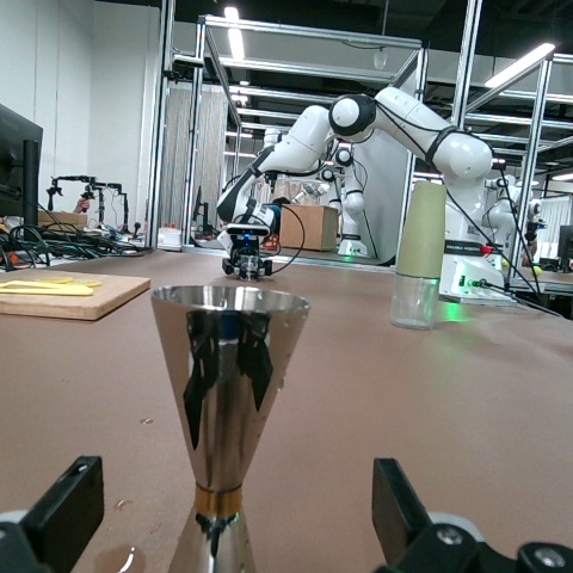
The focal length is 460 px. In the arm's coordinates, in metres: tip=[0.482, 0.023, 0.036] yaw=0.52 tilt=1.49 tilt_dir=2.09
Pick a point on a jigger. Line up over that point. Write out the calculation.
Jigger: at (227, 381)
Going straight down, the gripper lands at: (239, 466)
Error right in the picture ≈ -0.004 m
Error up in the picture ≈ -0.036 m (as if seen from straight overhead; perspective puts the point's pixel above the landing spot)
Picture right, in the arm's axes = (cos(yaw), sin(yaw)) = (cos(0.52), sin(0.52)) = (0.868, 0.497)
Picture up, in the arm's axes = (-sin(yaw), cos(yaw)) = (-0.497, 0.868)
Move = error right * picture right + error up * picture up = -0.004 * (0.868, 0.497) + (-0.036) * (-0.497, 0.868) = (0.014, -0.033) m
New position = tip + move = (0.482, 0.023) + (0.014, -0.033) = (0.496, -0.010) m
Distance to move = sqrt(0.014^2 + (-0.033)^2) = 0.036 m
Lined up already (within 0.02 m)? 0.036 >= 0.02, so no
